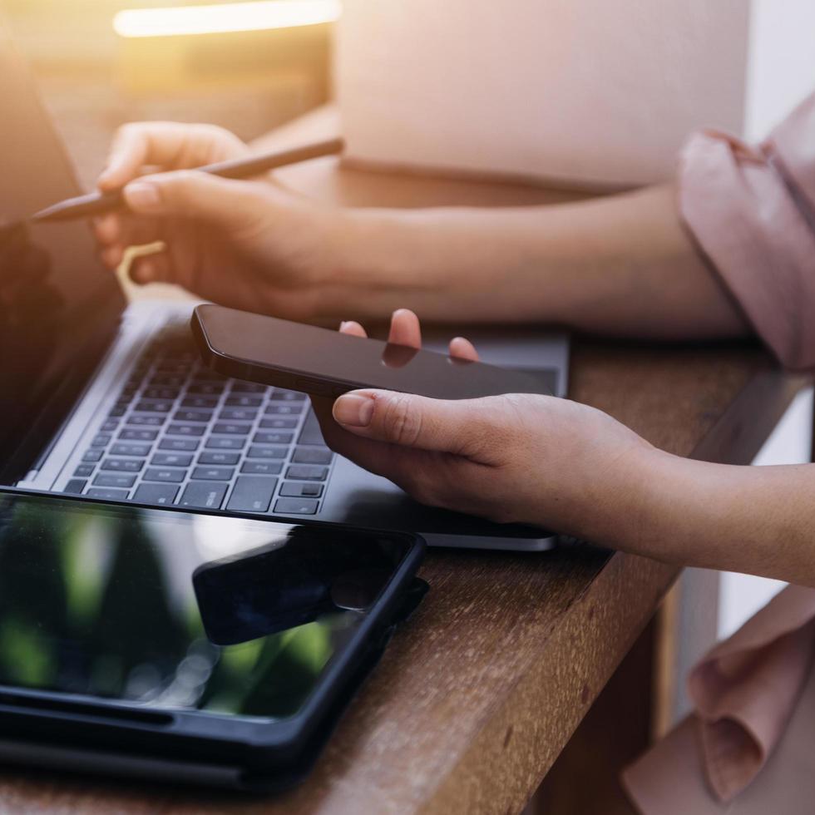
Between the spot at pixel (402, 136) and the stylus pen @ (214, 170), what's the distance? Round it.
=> 20 cm
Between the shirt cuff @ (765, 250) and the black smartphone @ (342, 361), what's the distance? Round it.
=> 26 cm
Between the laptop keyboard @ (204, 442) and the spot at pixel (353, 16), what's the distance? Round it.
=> 39 cm
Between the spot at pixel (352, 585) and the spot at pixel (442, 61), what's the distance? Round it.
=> 47 cm
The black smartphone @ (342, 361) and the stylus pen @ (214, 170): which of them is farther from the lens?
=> the stylus pen
